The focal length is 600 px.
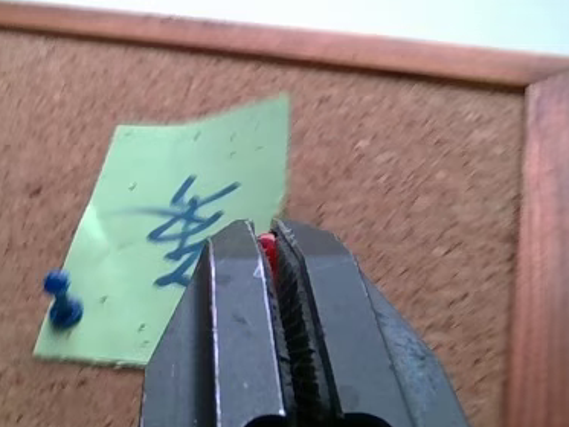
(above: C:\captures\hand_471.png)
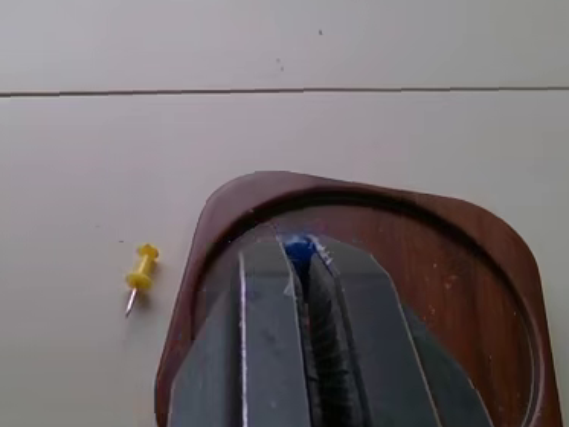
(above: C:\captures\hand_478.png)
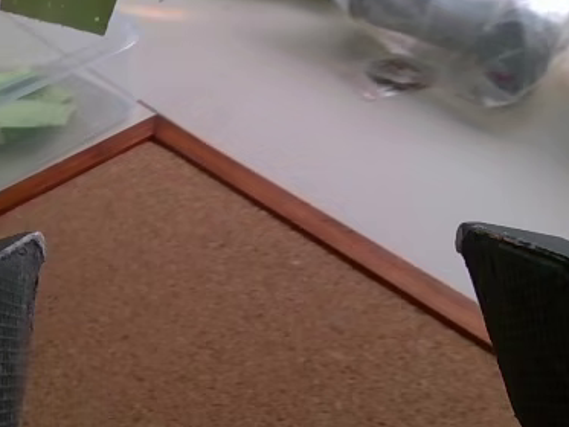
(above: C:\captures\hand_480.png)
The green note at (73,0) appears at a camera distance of 28.7cm.
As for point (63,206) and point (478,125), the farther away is point (478,125).
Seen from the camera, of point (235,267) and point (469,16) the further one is point (469,16).
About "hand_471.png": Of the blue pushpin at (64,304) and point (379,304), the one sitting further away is the blue pushpin at (64,304).
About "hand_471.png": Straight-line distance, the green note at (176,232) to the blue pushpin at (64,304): 3.2cm.
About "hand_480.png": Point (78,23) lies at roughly 29.8cm from the camera.
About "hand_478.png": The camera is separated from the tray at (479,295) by 17.2cm.
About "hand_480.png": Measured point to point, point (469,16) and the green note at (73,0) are 26.2cm apart.
